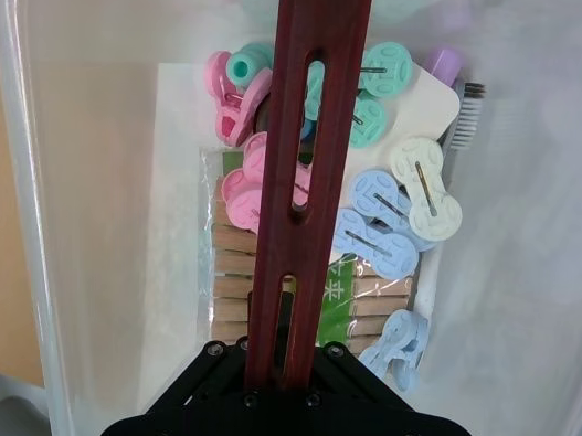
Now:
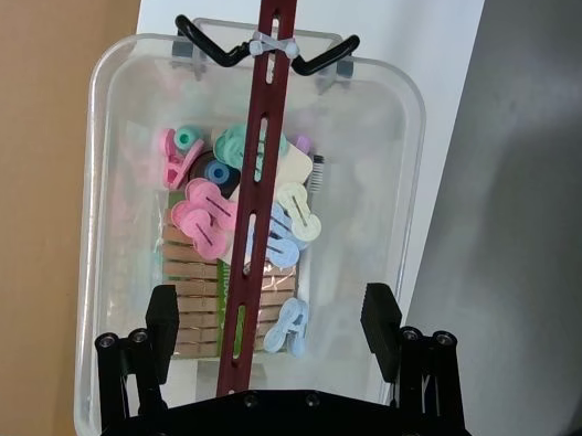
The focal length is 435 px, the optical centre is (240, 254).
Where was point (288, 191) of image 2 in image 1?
[410, 153]
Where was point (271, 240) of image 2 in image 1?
[372, 232]
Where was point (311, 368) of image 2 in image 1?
[426, 401]
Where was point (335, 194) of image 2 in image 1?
[497, 153]
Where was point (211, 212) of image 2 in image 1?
hidden
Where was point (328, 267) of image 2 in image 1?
[470, 268]
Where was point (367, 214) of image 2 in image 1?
[555, 191]
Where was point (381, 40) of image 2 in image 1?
out of view
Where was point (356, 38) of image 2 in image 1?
out of view
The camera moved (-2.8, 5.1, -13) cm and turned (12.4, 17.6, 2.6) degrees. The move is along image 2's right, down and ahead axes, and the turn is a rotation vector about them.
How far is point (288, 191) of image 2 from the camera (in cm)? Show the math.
Same point in image 1: (410, 153)
Lens distortion: small
Without the rotation = (410, 153) rotated by (-12.4, -17.6, -2.6) degrees = (263, 249)
Parallax in y = 249 - 191 = 58 px
Pixels from centre = 249 - 254 = -5 px
Depth = (focal length * move down - pixels from centre * move ahead) / parallax = (435 * 5.1 - (-5) * (-13)) / 58 = (2218.5 - 65) / 58 = 2153.5 / 58 = 37.1 cm
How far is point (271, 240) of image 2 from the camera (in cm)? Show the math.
Same point in image 1: (372, 232)
Lens distortion: small
Without the rotation = (372, 232) rotated by (-12.4, -17.6, -2.6) degrees = (236, 324)
Parallax in y = 324 - 240 = 84 px
Pixels from centre = 324 - 254 = 70 px
Depth = (focal length * move down - pixels from centre * move ahead) / parallax = (435 * 5.1 - 70 * (-13)) / 84 = (2218.5 - (-910)) / 84 = 3128.5 / 84 = 37.2 cm
